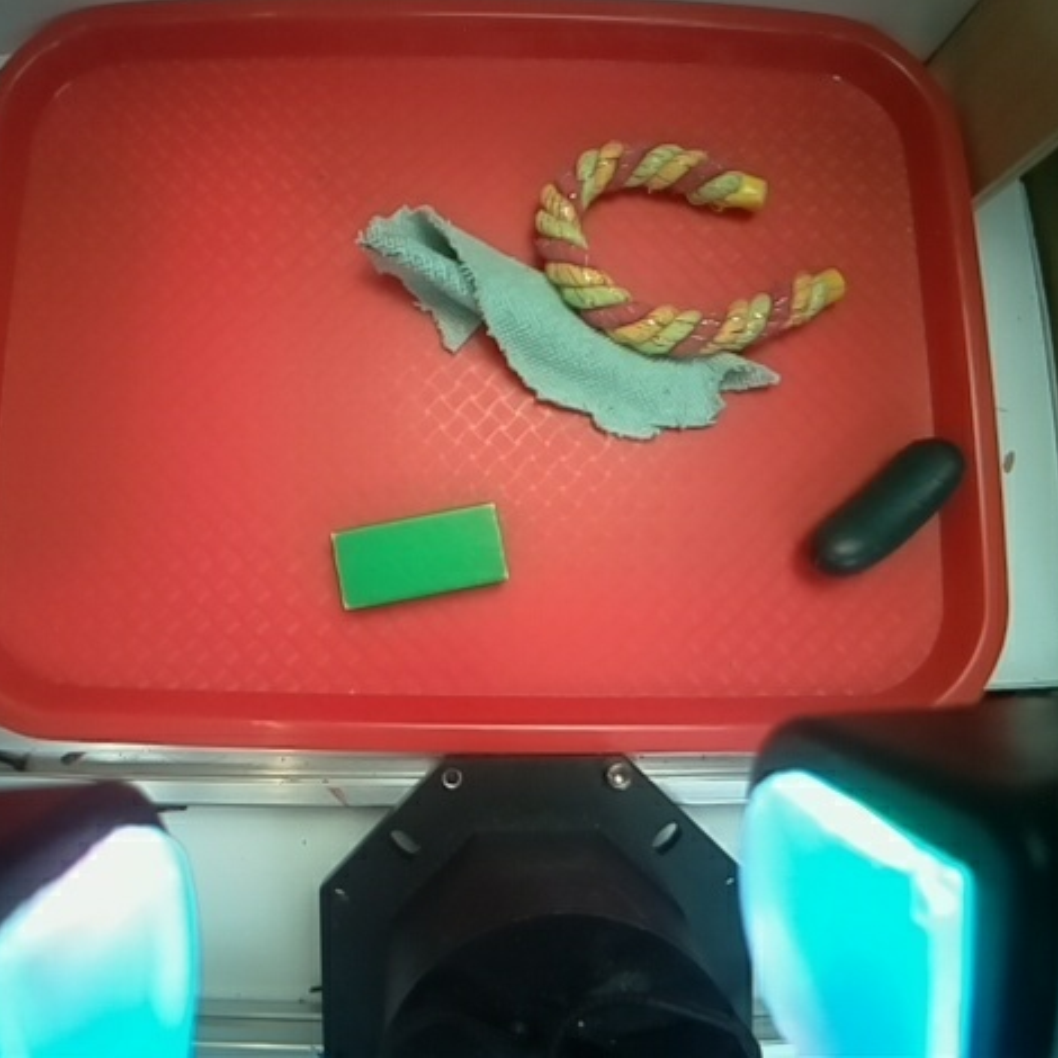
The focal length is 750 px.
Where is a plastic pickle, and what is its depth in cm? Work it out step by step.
Position in the image: (888, 505)
Edge pixels: (868, 485), (913, 535)
Size in pixels = sqrt((913 - 868)^2 + (535 - 485)^2) = 67 px
True size: about 2.6 cm
Distance = focal length * true size / size in pixels = 750 * 2.6 / 67 = 29.1 cm
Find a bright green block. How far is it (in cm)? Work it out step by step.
Position in the image: (419, 557)
Edge pixels: (336, 573), (502, 542)
Size in pixels = sqrt((502 - 336)^2 + (573 - 542)^2) = 169 px
True size: about 6.3 cm
Distance = focal length * true size / size in pixels = 750 * 6.3 / 169 = 28.0 cm
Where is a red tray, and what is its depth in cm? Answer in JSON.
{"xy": [151, 316], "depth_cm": 29.5}
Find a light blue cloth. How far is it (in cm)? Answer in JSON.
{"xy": [534, 316], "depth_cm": 28.3}
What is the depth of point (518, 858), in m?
0.237
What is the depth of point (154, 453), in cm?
29.0
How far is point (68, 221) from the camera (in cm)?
29.8
